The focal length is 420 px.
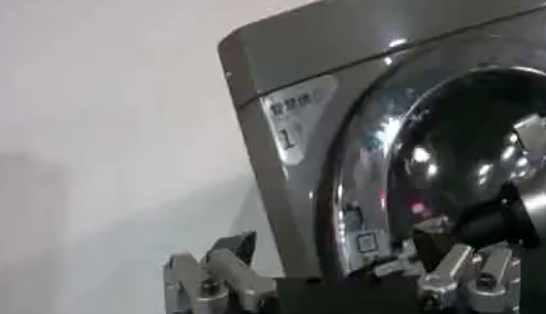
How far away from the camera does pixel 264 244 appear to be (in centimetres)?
136.1

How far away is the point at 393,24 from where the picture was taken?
27.07 inches

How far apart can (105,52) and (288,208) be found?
1.253 metres

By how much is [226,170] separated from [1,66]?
91.9cm

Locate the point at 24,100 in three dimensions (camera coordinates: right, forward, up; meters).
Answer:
(-0.871, 1.569, 0.201)

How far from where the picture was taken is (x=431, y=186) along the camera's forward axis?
640 mm

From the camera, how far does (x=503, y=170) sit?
650 mm

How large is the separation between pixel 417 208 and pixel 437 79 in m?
0.201

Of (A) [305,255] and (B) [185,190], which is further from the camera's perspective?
(B) [185,190]

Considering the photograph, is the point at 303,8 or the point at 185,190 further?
the point at 185,190

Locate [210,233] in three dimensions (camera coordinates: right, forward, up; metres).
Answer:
(-0.194, 1.377, -0.244)

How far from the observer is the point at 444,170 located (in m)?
0.650

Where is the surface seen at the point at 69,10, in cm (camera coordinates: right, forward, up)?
(-77.4, 166.8, 56.1)

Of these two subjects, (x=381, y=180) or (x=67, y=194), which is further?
(x=67, y=194)

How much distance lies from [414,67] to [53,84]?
1.385m

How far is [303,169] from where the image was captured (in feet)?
2.097

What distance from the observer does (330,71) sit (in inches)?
26.48

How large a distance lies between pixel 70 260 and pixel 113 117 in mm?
489

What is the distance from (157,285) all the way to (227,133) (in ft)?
1.751

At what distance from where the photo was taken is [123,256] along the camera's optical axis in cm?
138.5

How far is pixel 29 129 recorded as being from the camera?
1.537 meters
